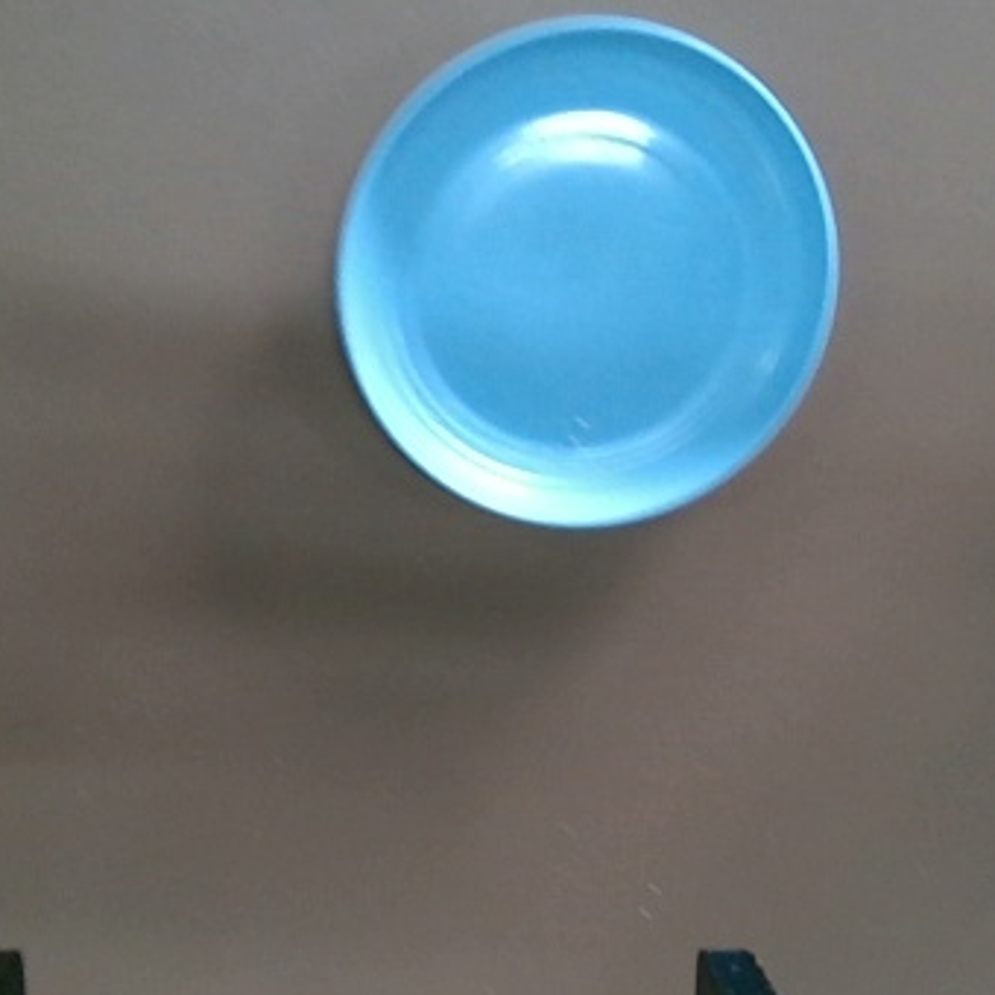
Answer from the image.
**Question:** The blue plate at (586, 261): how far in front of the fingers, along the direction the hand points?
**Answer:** Approx. 31.7 cm

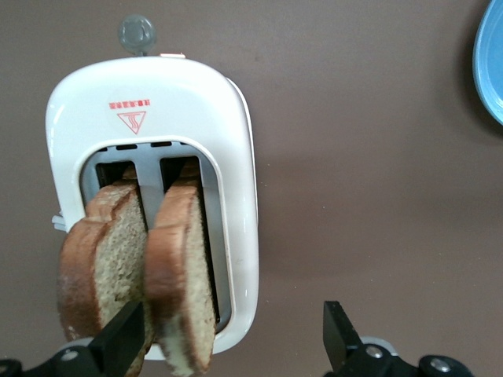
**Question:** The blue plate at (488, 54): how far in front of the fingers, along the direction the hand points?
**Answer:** Approx. 17.5 cm

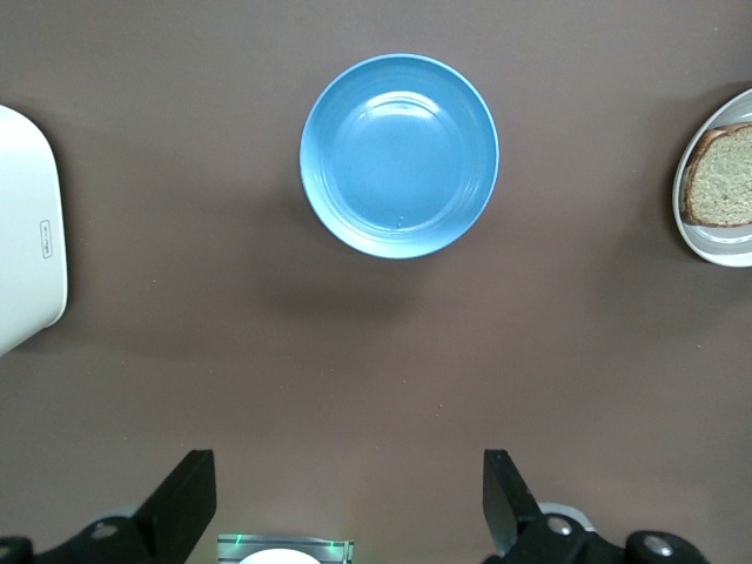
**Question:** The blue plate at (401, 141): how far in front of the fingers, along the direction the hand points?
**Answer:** Approx. 31.9 cm

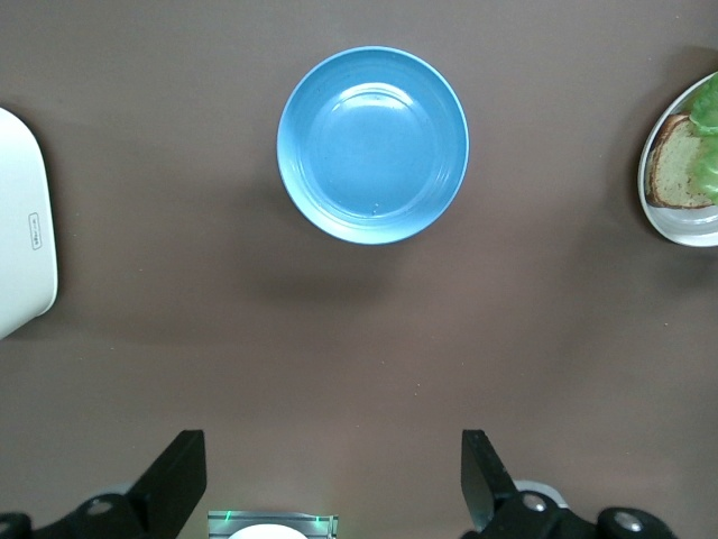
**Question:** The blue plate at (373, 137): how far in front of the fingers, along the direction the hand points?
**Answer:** Approx. 31.7 cm

